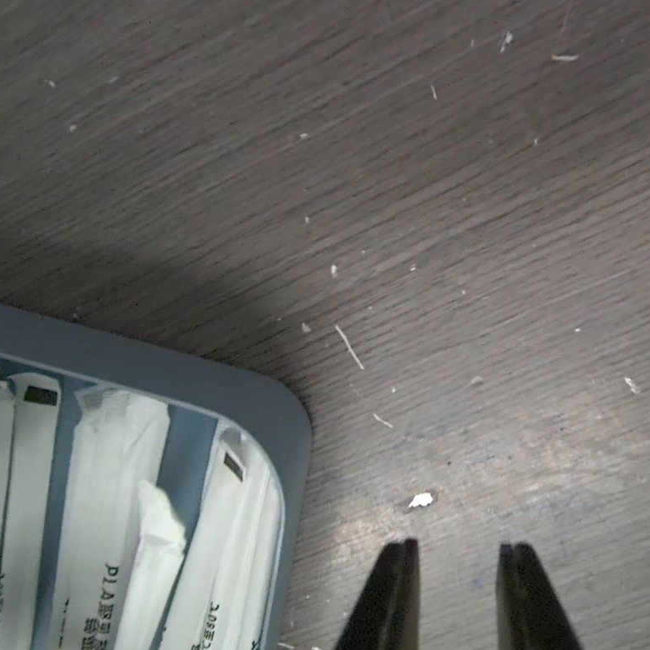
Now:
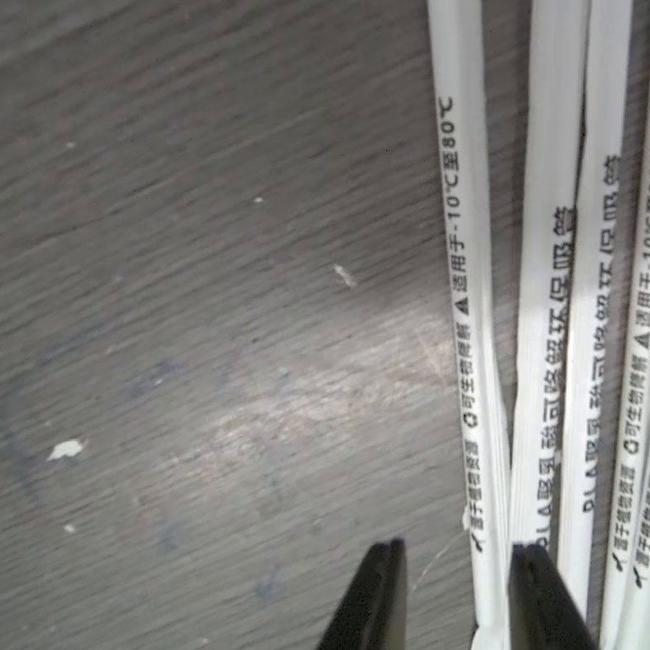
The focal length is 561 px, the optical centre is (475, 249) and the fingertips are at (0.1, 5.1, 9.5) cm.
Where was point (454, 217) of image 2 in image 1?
out of view
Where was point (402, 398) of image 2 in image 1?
out of view
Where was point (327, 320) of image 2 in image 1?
[615, 417]
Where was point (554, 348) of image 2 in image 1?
out of view
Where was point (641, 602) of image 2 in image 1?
out of view
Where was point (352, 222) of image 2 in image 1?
[640, 347]
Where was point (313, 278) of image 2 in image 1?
[609, 386]
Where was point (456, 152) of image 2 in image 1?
out of view
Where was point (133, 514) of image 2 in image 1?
[457, 556]
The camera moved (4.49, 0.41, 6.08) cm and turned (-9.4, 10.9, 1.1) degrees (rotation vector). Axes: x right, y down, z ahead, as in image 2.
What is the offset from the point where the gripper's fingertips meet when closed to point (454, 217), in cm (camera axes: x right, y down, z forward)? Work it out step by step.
In image 1: out of view, so can't triangulate
Depth by eye ≈ 12.4 cm
Right of the camera = (x - centre x) * depth / focal length = (454 - 475) * 12.4 / 561 = -0.5 cm
Down from the camera = (y - centre y) * depth / focal length = (217 - 249) * 12.4 / 561 = -0.7 cm
From the fingertips = (right, down, depth) - fingertips = (-0.5, -0.7, 12.4) - (0.1, 5.1, 9.5) = (-0.6, -5.8, 2.9) cm
Between the fingers? no
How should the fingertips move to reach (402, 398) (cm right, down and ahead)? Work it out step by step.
In image 1: out of view, so can't triangulate
Depth by eye ≈ 14.0 cm
Right of the camera ≈ -1.8 cm
Down from the camera ≈ 3.5 cm
From the fingertips = (right, down, depth) - fingertips = (-1.8, 3.5, 14.0) - (0.1, 5.1, 9.5) = (-1.9, -1.6, 4.5) cm
Between the fingers? no
